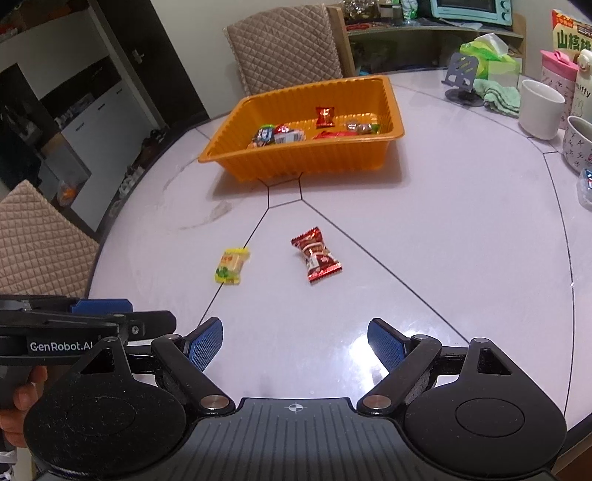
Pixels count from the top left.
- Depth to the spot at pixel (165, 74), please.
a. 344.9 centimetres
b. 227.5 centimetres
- b. 227.5 centimetres
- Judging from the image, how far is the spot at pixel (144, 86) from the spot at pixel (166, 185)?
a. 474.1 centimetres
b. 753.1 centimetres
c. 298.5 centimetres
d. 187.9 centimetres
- c. 298.5 centimetres
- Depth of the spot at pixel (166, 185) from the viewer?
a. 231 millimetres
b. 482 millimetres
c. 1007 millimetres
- b. 482 millimetres
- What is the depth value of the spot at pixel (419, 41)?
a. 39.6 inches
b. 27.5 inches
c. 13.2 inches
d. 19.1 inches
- a. 39.6 inches
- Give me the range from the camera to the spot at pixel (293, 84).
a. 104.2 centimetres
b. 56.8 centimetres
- a. 104.2 centimetres
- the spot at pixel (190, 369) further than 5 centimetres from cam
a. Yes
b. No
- a. Yes
